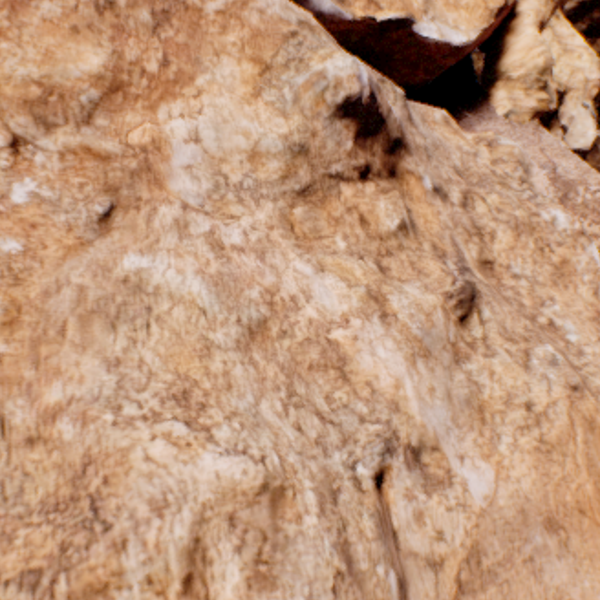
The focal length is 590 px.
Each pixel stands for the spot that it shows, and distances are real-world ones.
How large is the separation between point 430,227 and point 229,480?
1520 cm

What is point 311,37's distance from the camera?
2401 cm

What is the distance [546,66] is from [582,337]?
24.6 m

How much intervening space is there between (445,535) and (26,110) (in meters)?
17.1

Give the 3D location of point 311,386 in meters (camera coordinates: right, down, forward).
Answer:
(0.28, 2.47, 16.96)

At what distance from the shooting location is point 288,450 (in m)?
14.5

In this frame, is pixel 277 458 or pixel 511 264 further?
pixel 511 264

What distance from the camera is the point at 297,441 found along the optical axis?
15015 mm

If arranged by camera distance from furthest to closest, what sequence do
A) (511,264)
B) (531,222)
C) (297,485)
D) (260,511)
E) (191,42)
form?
(531,222), (511,264), (191,42), (297,485), (260,511)

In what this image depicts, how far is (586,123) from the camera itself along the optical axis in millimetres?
44999

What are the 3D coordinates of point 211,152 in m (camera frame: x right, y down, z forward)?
(-3.09, -5.06, 19.69)

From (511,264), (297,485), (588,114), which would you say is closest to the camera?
(297,485)

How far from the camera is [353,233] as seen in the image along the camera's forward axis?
2165 centimetres

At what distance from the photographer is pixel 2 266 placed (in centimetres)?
1464

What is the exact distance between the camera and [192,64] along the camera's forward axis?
20.6m

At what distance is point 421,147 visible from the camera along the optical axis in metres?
27.1

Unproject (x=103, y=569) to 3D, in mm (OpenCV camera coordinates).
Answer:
(-3740, 5072, 10942)

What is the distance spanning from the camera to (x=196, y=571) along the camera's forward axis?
38.7 feet

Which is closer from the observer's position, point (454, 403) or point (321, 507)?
point (321, 507)

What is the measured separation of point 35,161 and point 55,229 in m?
2.17

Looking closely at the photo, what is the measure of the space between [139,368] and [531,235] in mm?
20555

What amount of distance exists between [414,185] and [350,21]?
398 inches

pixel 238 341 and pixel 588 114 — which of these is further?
pixel 588 114
